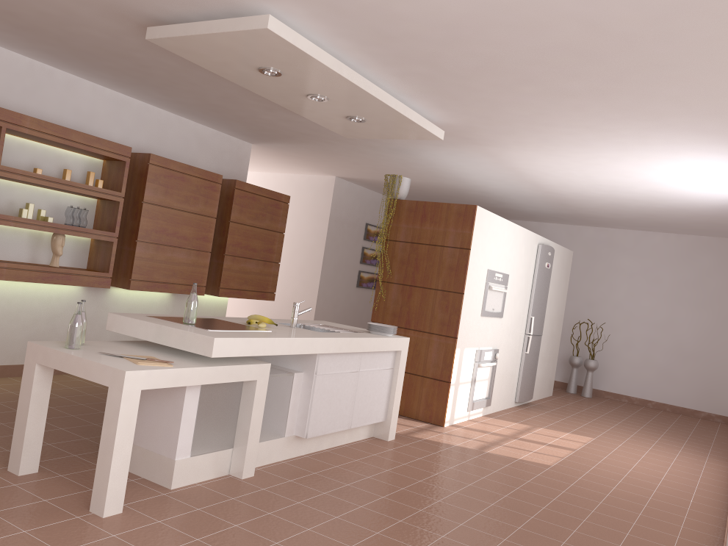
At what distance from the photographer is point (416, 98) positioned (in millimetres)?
4532

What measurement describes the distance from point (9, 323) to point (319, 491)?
3.09 m

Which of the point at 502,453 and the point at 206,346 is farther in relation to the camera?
the point at 502,453

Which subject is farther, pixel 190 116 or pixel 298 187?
pixel 298 187

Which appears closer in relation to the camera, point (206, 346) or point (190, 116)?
point (206, 346)

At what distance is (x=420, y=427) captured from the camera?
5.65m

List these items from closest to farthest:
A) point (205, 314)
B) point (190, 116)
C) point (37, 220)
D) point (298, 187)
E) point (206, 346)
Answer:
point (206, 346) → point (37, 220) → point (190, 116) → point (205, 314) → point (298, 187)

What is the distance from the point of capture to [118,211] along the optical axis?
5.44m

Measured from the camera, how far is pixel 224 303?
720 centimetres

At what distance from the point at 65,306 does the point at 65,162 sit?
1208mm

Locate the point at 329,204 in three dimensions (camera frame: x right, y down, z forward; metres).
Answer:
(-0.46, -0.92, 8.72)

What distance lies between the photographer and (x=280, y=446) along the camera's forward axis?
159 inches

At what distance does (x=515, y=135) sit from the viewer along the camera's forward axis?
16.9 feet

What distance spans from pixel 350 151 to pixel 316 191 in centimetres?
211

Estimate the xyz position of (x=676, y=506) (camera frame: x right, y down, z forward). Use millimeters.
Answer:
(2101, 1568, 4381)

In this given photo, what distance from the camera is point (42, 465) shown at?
3361mm

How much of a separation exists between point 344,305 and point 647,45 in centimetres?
659

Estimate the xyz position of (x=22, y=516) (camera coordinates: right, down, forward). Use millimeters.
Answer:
(-1433, 1020, 2736)

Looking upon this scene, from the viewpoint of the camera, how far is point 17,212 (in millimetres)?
5017

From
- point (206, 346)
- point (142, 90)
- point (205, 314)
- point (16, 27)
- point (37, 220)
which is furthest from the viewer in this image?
point (205, 314)

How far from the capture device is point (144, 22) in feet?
12.6

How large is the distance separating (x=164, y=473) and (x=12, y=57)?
11.5ft

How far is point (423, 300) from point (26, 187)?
3428 mm
